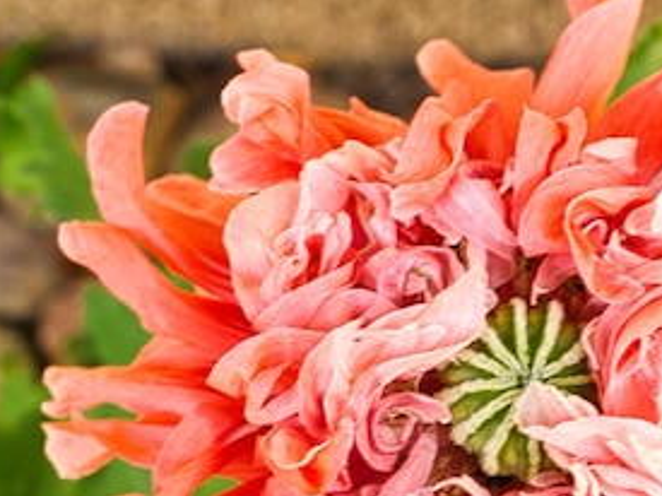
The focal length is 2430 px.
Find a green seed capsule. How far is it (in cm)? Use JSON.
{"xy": [506, 384], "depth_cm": 24.0}
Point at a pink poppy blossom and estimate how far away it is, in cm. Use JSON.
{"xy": [501, 434], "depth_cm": 24.0}
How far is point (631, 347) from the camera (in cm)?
23.7
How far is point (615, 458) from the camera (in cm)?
23.4
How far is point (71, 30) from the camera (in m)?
0.47
